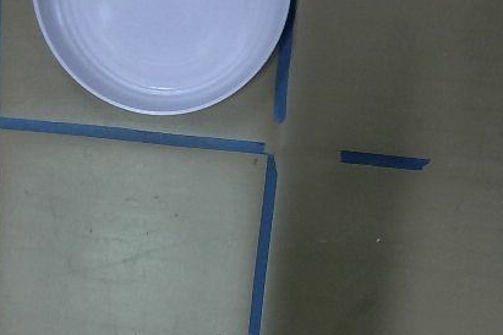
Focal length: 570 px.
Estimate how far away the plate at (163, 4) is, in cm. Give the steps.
True size ≈ 19.5 cm
Edges: (36, 12), (286, 12)
Size in the image = 286 − 36 = 250 px
Distance from the camera = focal length × true size ÷ size in the image = 570 × 19.5 ÷ 250 = 44.5 cm
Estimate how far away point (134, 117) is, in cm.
47.4
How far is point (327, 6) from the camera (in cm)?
45.4
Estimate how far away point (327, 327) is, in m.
0.50
